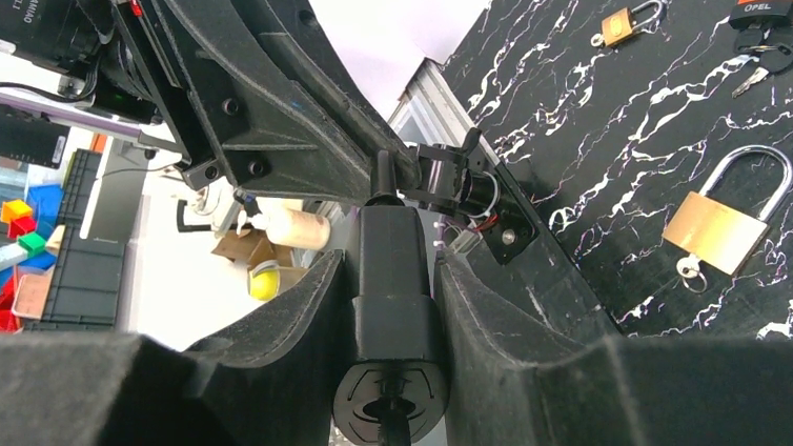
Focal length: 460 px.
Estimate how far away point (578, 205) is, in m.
0.522
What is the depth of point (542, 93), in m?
0.601
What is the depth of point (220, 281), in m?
2.665
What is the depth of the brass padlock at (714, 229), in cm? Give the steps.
Real size ≈ 13.1 cm
Endpoints: (681, 275), (775, 149)
Size in pixels = sqrt((775 - 681)^2 + (275 - 149)^2) = 157 px
Depth = focal length * real size / size in pixels = 460 * 13.1 / 157 = 38.4 cm
